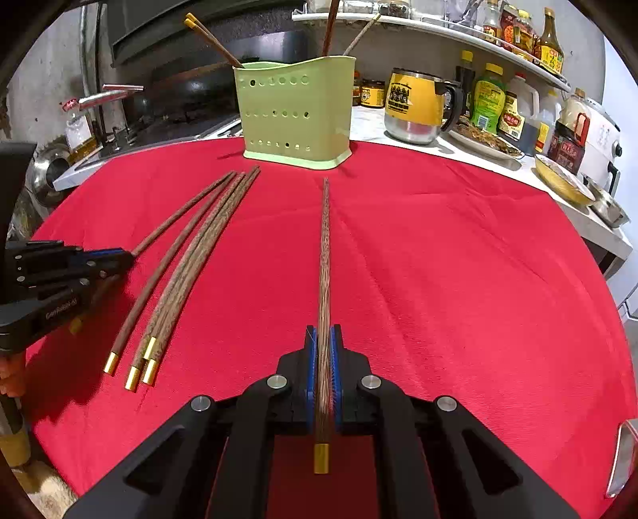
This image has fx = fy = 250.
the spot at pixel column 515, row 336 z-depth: 12.7 cm
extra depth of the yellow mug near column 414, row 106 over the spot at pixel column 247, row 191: 6.5 cm
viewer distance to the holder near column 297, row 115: 23.2 cm
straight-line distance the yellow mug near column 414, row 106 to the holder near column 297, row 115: 21.0 cm
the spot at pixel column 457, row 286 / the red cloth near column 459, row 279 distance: 0.7 cm
